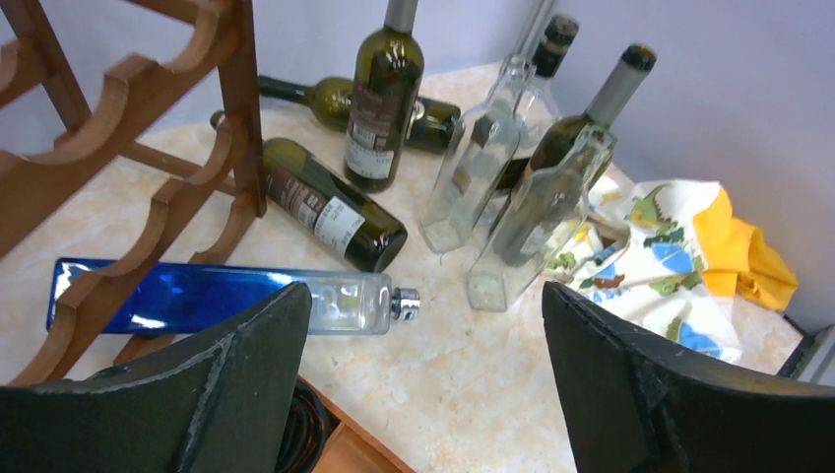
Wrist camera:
**Question:** Look at the wine bottle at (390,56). Is the dark wooden wine rack at (146,84) farther from the camera than that, or closer?
**Answer:** closer

**Question:** I need the dark wooden wine rack at (146,84) at the wine bottle. Do I move it left or right in the picture?
**Answer:** right

